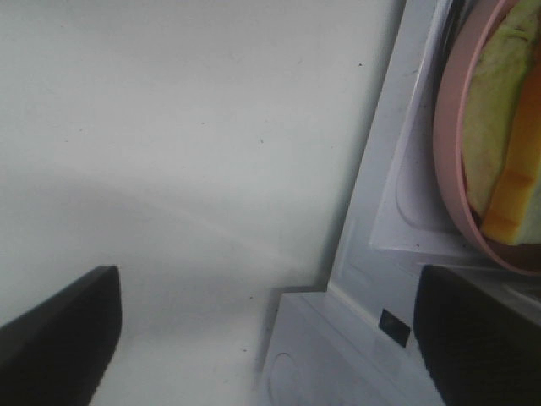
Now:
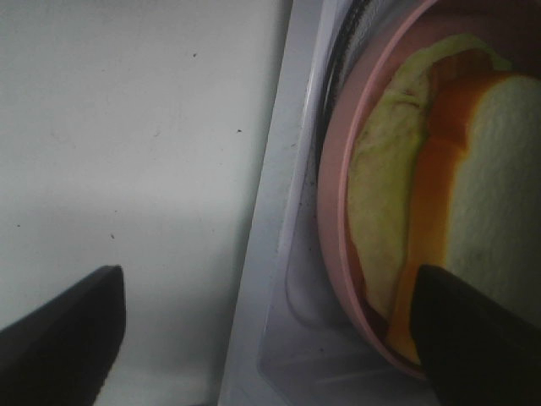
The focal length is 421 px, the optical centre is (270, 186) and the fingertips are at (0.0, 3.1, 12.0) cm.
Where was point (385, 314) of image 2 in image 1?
[480, 211]
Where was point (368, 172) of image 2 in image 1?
[478, 94]
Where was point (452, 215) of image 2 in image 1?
out of view
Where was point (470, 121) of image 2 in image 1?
out of view
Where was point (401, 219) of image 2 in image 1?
[502, 135]
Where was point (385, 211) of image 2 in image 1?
[489, 128]
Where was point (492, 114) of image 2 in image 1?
out of view
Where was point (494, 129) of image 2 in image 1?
out of view
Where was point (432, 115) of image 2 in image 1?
[538, 48]
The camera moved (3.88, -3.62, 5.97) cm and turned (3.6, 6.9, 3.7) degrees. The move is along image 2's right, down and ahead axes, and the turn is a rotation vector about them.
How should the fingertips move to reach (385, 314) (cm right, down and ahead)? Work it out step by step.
Match in image 1: (480, 211)
Lens distortion: small
Without the rotation = (480, 211) rotated by (-3.6, -6.9, -3.7) degrees = (423, 224)
Shift in y = 224 - 314 = -90 px
Pixels from centre = 224 - 186 = 38 px
Depth = (focal length * move down - pixels from centre * move ahead) / shift = (421 * (-3.62) - 38 * 5.97) / (-90) = (-1524.02 - 226.86) / (-90) = -1750.88 / (-90) = 19.5 cm
Right of the camera = (x - centre x) * depth / focal length = (385 - 270) * 19.5 / 421 = 5.3 cm
Down from the camera = (y - centre y) * depth / focal length = (314 - 186) * 19.5 / 421 = 5.9 cm
From the fingertips = (right, down, depth) - fingertips = (5.3, 5.9, 19.5) - (0.0, 3.1, 12.0) = (5.3, 2.8, 7.5) cm
Would the fingertips close on that exact spot? no
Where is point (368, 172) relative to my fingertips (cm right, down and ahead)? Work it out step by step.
Match in image 1: (478, 94)
Lens distortion: small
Without the rotation = (478, 94) rotated by (-3.6, -6.9, -3.7) degrees = (411, 114)
Shift in y = 114 - 172 = -58 px
Pixels from centre = 114 - 186 = -72 px
Depth = (focal length * move down - pixels from centre * move ahead) / shift = (421 * (-3.62) - (-72) * 5.97) / (-58) = (-1524.02 - (-429.84)) / (-58) = -1094.18 / (-58) = 18.9 cm
Right of the camera = (x - centre x) * depth / focal length = (368 - 270) * 18.9 / 421 = 4.4 cm
Down from the camera = (y - centre y) * depth / focal length = (172 - 186) * 18.9 / 421 = -0.6 cm
From the fingertips = (right, down, depth) - fingertips = (4.4, -0.6, 18.9) - (0.0, 3.1, 12.0) = (4.4, -3.7, 6.9) cm
Would the fingertips close on that exact spot? no
